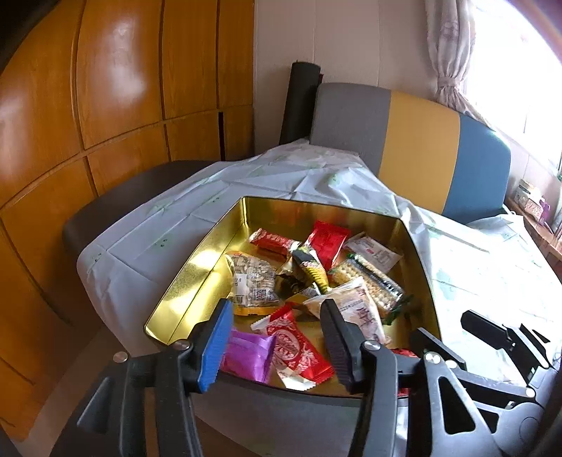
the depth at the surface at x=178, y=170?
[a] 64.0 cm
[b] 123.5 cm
[a] 64.0 cm
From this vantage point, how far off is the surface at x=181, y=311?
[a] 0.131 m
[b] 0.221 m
[b] 0.221 m
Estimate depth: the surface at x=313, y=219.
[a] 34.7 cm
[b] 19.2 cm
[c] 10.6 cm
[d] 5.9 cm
[a] 34.7 cm
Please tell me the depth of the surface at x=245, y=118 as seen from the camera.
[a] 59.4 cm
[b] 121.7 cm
[b] 121.7 cm
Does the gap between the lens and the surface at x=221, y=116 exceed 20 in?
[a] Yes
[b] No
[a] Yes
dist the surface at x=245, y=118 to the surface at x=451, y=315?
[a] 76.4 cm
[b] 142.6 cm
[b] 142.6 cm
